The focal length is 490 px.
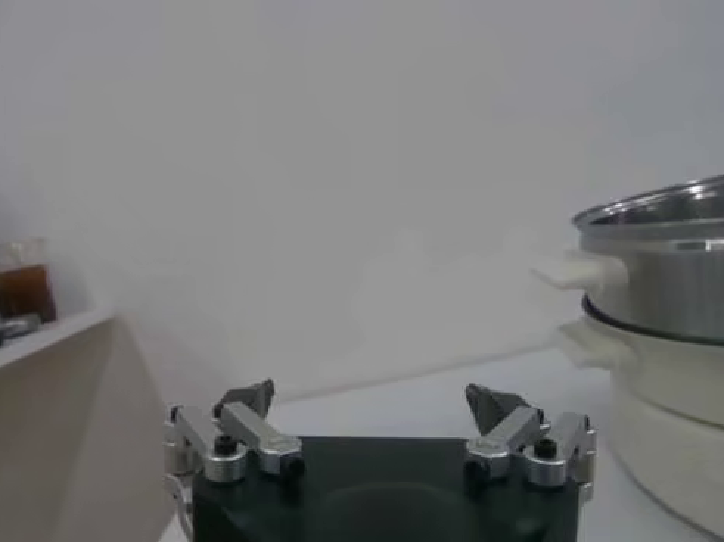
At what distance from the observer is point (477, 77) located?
0.678m

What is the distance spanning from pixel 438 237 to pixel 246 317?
0.321 m

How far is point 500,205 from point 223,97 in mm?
432

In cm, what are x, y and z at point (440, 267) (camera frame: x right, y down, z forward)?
(11.6, -0.5, 72.8)

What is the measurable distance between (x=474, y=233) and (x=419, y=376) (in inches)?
9.07

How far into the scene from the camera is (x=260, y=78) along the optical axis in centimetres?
69.3

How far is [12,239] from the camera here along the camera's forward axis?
76.2cm

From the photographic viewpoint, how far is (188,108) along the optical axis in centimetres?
70.7

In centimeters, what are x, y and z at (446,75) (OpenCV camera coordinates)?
(11.7, -27.3, 68.0)

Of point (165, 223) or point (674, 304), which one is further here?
point (165, 223)

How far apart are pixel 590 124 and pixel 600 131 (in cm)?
1.8

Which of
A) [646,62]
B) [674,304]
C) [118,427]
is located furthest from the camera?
[118,427]

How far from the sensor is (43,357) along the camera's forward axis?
792 millimetres

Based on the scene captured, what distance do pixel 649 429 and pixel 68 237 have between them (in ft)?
2.635

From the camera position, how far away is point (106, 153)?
72.6 centimetres

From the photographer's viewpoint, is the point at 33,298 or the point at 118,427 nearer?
the point at 33,298

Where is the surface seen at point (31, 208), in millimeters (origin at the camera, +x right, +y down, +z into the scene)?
(-521, -99, 750)

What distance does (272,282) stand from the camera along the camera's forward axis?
74.8cm

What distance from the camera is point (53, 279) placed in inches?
30.33

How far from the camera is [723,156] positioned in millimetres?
679

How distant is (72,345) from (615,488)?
2.596 feet

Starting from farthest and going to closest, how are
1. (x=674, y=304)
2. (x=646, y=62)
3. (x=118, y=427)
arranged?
(x=118, y=427) → (x=646, y=62) → (x=674, y=304)
